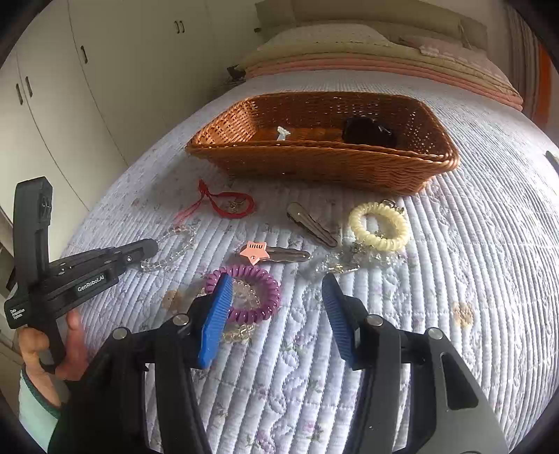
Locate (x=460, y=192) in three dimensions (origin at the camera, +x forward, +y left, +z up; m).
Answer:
(0.176, -0.204, 0.038)

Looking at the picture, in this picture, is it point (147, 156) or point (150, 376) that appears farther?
point (147, 156)

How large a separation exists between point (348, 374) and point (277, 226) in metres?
0.135

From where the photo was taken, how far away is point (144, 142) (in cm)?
103.5

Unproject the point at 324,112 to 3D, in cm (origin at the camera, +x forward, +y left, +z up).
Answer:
(28.5, -6.7, 17.1)

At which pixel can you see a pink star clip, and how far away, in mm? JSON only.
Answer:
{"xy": [257, 251], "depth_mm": 170}

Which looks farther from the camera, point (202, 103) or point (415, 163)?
point (202, 103)

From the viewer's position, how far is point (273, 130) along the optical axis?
0.315m

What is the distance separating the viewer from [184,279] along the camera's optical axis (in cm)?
17.2

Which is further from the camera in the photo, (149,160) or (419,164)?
(149,160)

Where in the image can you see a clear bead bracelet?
(241, 332)

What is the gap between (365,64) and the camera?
76.2 centimetres

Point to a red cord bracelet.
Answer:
(234, 204)

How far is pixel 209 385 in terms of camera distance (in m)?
0.111

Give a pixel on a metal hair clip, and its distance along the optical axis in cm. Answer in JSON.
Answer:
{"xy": [311, 224], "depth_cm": 18.1}

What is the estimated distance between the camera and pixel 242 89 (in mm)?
701

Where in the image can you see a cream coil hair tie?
(379, 227)

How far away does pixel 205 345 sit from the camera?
6.7 centimetres

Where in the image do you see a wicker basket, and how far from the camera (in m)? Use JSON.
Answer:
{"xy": [314, 164], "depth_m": 0.186}

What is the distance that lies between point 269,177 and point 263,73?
3.347 feet

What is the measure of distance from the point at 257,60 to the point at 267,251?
1159 millimetres

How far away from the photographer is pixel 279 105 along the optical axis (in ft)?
0.995

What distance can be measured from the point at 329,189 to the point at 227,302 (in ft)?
0.510
